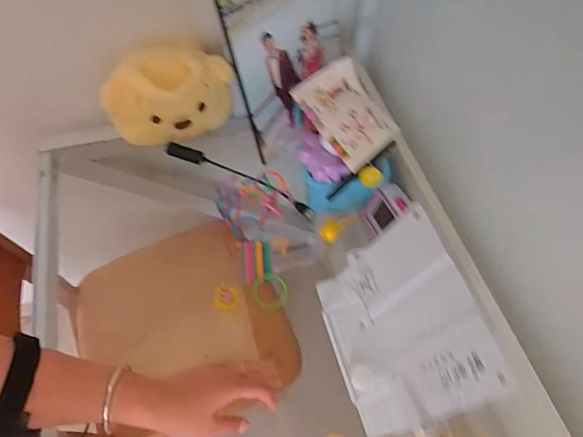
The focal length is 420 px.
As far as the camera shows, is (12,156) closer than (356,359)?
No

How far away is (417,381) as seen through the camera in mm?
464

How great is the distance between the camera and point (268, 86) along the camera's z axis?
62.4cm

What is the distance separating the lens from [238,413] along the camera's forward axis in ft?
3.852

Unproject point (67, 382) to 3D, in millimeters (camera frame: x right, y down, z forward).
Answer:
(-200, 147, 374)

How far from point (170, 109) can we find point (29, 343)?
0.378 m

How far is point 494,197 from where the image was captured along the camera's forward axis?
904 millimetres

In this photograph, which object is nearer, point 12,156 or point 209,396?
point 209,396

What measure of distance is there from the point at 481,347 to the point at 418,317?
77mm

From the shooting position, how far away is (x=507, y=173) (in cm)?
86.7

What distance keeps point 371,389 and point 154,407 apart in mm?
256

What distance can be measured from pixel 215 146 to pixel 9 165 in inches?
13.70

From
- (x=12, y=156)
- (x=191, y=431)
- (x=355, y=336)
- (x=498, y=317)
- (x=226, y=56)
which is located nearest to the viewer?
(x=191, y=431)

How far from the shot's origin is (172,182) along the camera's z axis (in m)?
0.889

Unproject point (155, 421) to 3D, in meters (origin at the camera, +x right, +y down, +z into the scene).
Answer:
(-0.133, 0.199, 0.408)

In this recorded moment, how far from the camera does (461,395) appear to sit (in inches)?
16.78

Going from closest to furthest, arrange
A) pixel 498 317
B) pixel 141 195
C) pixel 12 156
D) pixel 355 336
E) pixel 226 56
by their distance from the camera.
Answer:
pixel 498 317 < pixel 355 336 < pixel 226 56 < pixel 12 156 < pixel 141 195

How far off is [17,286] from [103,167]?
0.802 ft

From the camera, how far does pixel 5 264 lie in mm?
682

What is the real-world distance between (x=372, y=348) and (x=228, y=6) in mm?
473

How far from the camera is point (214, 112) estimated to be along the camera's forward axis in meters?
0.689

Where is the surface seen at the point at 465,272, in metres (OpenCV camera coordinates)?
(0.209, 0.065, 0.500)

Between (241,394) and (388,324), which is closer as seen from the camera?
(241,394)
